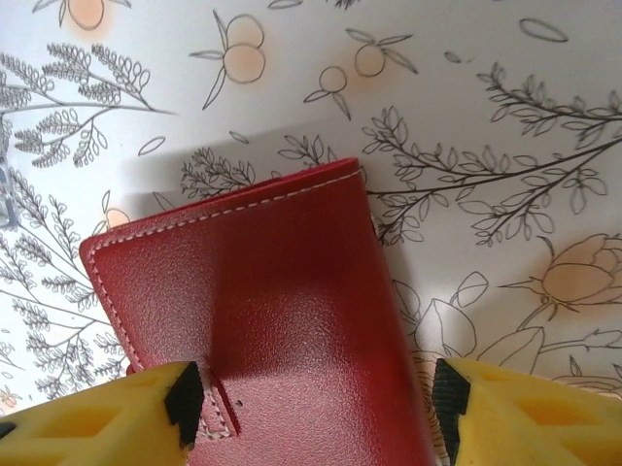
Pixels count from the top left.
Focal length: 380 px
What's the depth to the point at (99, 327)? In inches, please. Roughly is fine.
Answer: 6
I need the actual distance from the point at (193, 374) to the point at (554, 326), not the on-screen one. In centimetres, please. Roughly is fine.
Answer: 9
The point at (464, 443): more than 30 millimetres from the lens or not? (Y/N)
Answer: Y.
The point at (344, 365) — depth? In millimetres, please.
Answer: 91
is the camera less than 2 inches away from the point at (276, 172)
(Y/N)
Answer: N.
